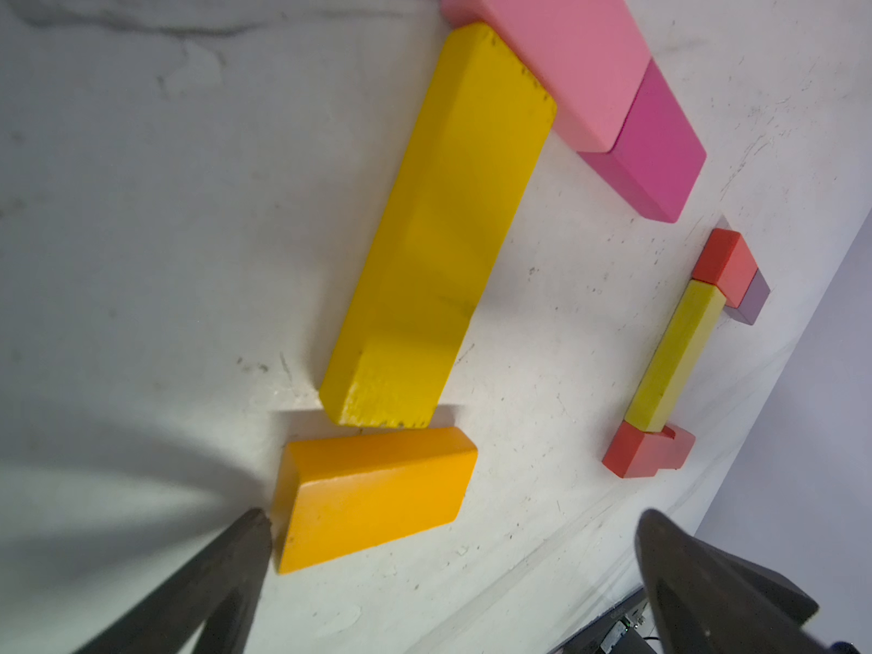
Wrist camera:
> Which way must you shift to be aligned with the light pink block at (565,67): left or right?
Right.
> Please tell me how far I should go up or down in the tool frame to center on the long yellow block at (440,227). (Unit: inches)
It's 2.7 inches up.
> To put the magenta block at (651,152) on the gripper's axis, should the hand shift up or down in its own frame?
To aim directly at the magenta block at (651,152), the end effector must shift, in its own frame, up.
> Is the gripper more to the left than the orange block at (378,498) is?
No.
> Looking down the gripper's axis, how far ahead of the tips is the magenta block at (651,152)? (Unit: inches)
2.9 inches.
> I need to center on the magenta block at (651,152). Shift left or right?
Pretty sure it's right.
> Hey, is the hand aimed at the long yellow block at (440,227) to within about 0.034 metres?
No.
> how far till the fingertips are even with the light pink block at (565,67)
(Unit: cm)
It's 4.6 centimetres.
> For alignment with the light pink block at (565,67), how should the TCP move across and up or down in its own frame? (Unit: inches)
It's 1.1 inches right and 3.9 inches up in the gripper's frame.
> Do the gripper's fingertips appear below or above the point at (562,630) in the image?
In the image, the gripper's fingertips are above the point at (562,630).
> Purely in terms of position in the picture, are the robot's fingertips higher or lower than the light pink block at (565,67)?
The robot's fingertips are lower in the picture.
